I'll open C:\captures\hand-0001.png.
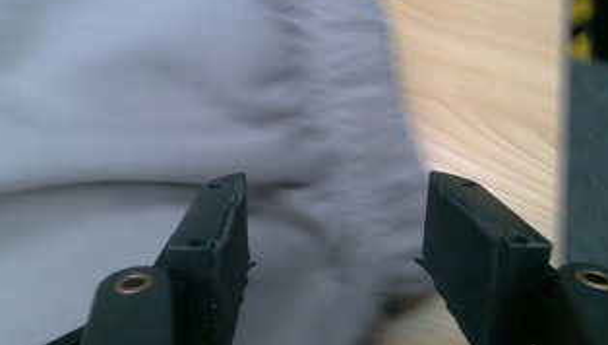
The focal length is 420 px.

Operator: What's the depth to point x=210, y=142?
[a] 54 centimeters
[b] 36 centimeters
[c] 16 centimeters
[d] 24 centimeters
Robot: c
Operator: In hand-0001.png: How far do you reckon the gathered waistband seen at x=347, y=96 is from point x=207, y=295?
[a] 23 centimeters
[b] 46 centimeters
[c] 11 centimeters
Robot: c
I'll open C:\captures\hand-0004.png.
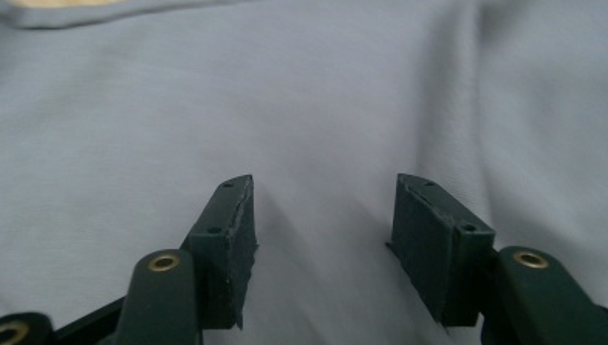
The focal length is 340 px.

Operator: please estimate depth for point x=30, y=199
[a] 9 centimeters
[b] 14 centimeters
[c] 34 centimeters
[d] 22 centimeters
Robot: b
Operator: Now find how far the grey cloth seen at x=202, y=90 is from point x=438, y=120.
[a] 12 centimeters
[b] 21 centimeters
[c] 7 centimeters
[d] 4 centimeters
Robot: a
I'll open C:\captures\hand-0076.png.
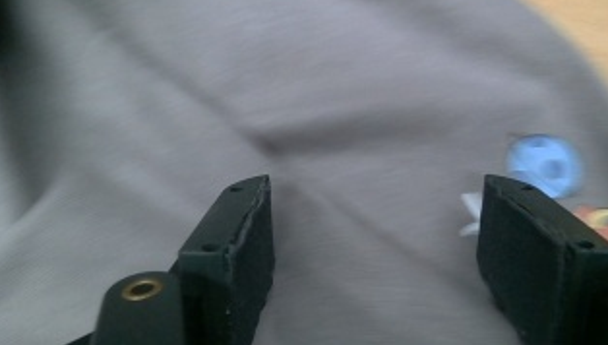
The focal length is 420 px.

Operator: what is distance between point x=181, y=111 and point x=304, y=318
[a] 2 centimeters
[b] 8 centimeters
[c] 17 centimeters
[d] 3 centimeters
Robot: b
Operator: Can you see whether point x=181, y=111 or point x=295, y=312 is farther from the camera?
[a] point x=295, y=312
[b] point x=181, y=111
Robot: b
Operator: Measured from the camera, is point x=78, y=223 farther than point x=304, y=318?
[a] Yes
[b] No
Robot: a
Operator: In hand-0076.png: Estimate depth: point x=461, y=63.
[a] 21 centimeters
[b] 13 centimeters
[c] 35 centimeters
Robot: b
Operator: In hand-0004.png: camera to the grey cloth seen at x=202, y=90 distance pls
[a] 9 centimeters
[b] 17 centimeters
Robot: b
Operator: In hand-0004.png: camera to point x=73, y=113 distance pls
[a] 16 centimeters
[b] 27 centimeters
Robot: a
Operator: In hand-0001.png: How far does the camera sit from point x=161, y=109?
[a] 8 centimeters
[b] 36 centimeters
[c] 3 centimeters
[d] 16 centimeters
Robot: d
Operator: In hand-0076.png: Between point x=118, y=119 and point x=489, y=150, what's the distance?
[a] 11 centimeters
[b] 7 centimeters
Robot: a
